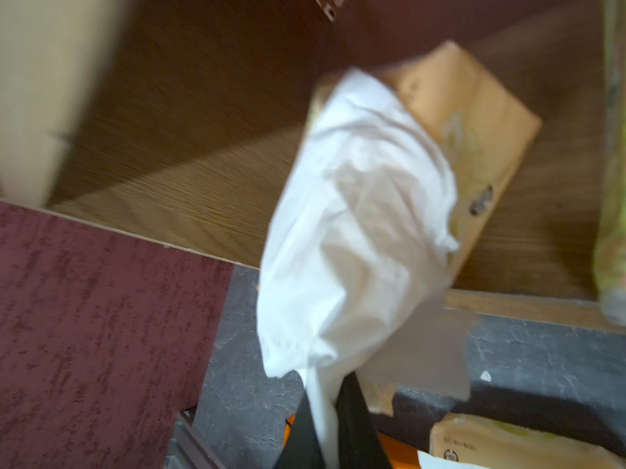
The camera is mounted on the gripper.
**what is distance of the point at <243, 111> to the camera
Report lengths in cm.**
21

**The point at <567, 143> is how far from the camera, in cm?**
10

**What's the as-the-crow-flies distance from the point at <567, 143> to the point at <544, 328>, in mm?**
188

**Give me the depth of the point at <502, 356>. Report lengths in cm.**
24

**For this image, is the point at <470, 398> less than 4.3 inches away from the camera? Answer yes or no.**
No

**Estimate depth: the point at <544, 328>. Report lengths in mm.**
220

